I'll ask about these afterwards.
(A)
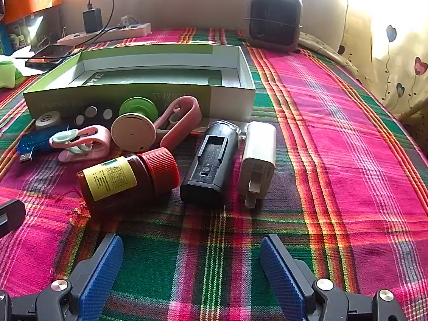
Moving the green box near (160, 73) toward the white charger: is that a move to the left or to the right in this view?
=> right
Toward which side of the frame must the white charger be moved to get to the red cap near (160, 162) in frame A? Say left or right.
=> left
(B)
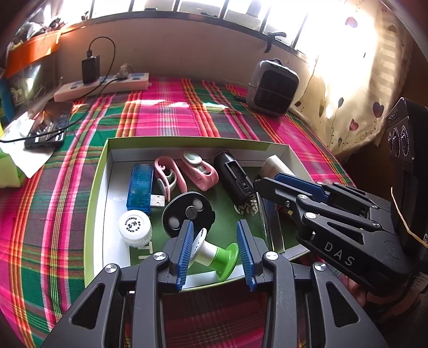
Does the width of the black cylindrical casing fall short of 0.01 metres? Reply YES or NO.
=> NO
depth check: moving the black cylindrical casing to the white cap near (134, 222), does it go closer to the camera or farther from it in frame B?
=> closer
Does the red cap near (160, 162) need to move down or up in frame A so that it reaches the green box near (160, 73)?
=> up
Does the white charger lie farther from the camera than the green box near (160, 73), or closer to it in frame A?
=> closer
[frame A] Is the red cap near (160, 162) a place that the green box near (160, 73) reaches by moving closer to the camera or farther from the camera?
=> closer
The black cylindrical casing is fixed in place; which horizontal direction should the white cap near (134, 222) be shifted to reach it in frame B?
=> right
